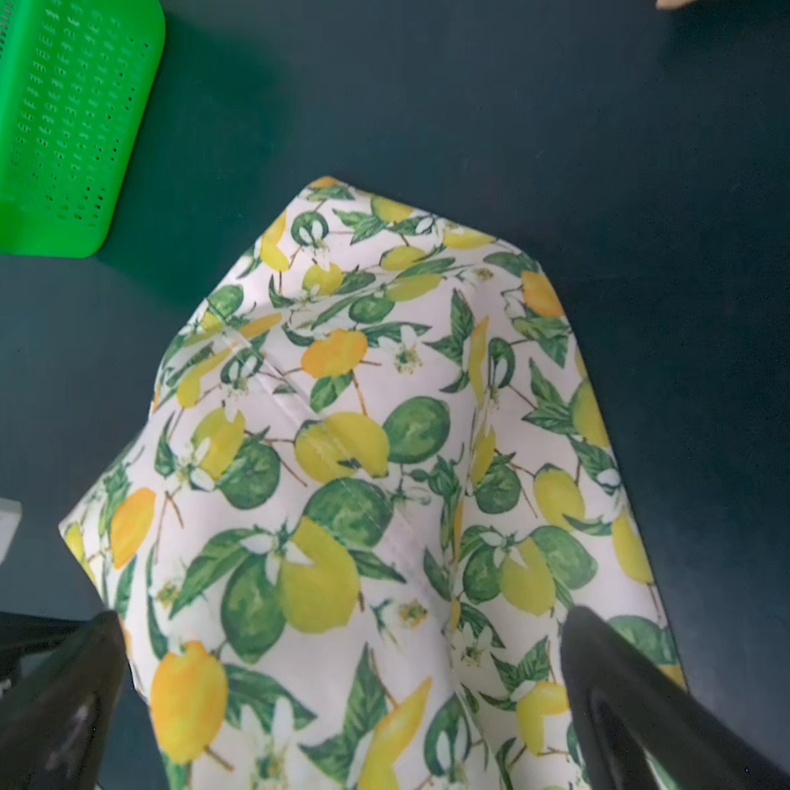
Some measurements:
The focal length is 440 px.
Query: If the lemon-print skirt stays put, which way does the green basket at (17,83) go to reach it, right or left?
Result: right
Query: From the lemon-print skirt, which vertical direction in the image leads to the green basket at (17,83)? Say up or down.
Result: up
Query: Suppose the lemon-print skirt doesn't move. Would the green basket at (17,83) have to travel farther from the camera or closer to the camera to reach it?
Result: closer
